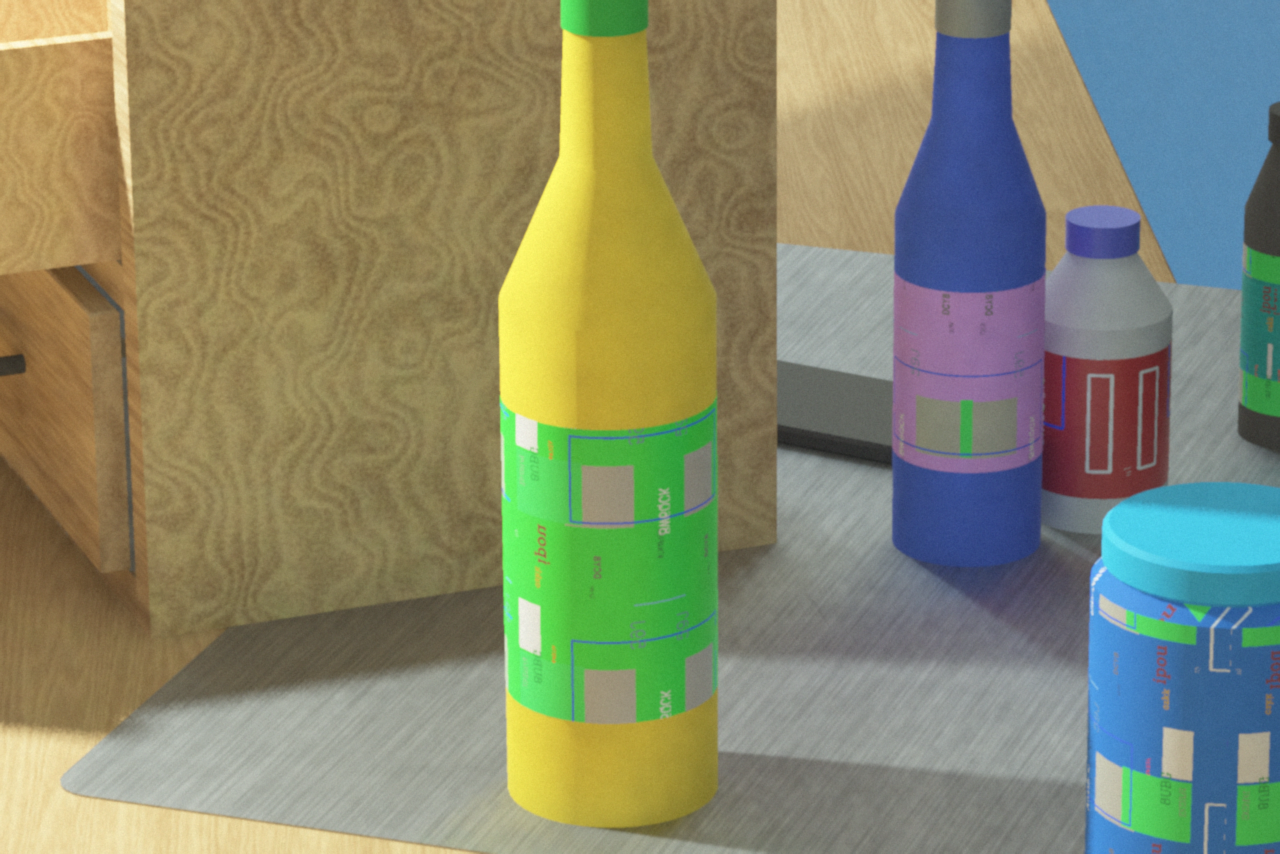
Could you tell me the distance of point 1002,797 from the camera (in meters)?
1.920

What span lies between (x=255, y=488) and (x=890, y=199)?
0.607 meters

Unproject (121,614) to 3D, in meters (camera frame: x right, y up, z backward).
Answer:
(-0.203, -0.073, -2.095)

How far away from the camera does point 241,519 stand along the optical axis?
81.36 inches

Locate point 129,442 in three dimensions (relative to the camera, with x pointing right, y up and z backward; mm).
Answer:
(-197, -6, -2070)

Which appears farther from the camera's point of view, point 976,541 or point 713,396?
point 976,541

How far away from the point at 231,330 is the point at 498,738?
7.67 inches

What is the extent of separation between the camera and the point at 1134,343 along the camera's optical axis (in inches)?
84.25

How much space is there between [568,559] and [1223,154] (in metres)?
3.373

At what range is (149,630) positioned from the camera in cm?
206.9

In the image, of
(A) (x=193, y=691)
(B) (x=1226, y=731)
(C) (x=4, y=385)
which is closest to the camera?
(B) (x=1226, y=731)

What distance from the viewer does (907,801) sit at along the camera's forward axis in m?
1.918

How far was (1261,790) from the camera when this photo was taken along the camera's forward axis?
1786mm

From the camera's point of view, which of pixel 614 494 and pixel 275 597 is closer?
pixel 614 494

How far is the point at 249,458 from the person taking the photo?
81.09 inches

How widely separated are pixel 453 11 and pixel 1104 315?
0.299m

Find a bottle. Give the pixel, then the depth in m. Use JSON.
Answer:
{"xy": [969, 312], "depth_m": 2.096}

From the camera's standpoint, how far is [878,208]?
101.51 inches
